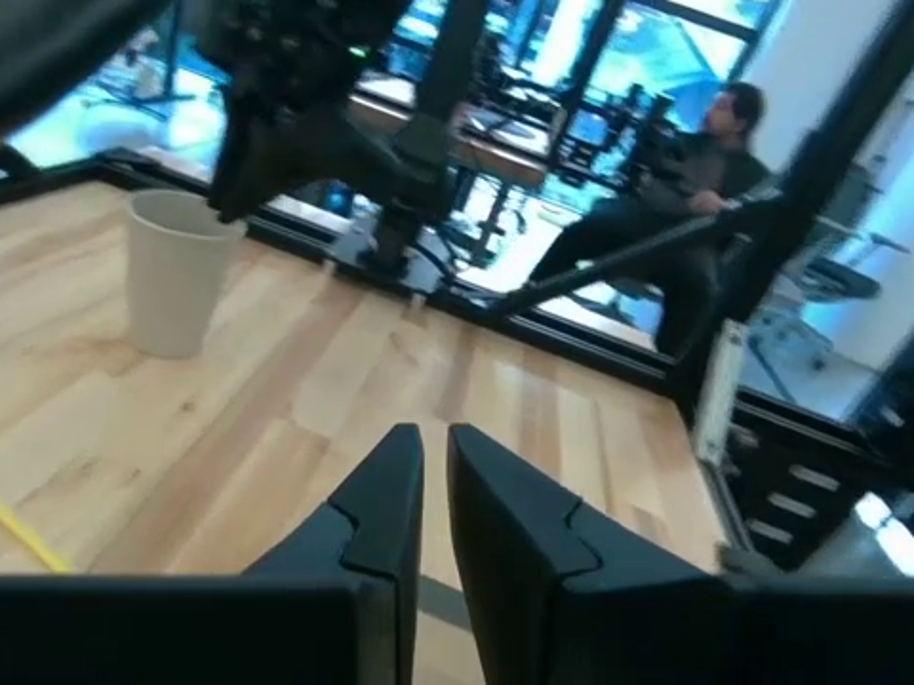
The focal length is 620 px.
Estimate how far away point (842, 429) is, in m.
0.72
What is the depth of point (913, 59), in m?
0.53
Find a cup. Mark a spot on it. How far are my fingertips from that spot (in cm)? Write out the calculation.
Where the fingertips would meet: at (438, 456), depth: about 11.0 cm
Cup: at (179, 244), depth: about 42.9 cm
Ahead = object depth - fingertip depth = 42.9 - 11.0 = 31.9 cm
Right of the fingertips: about -15.1 cm
Down from the fingertips: about -9.2 cm
Total distance = sqrt(ahead^2 + right^2 + down^2) = sqrt(31.9^2 + (-15.1)^2 + (-9.2)^2) = 36.5 cm
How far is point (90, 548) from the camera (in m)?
0.33
